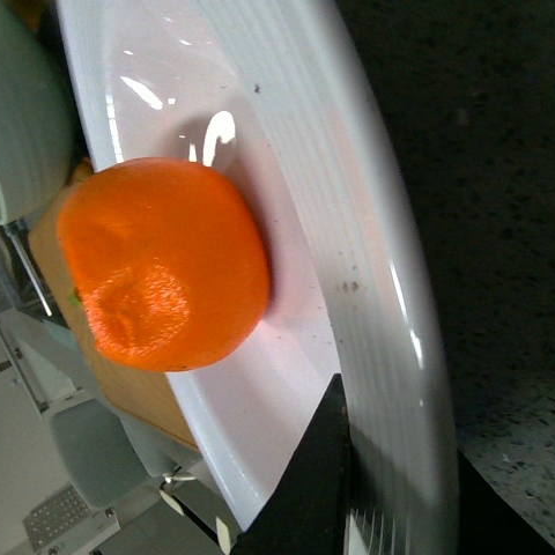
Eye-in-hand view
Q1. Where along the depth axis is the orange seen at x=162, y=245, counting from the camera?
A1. Around 12.8 cm.

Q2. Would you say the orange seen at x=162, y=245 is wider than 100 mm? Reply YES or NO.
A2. NO.

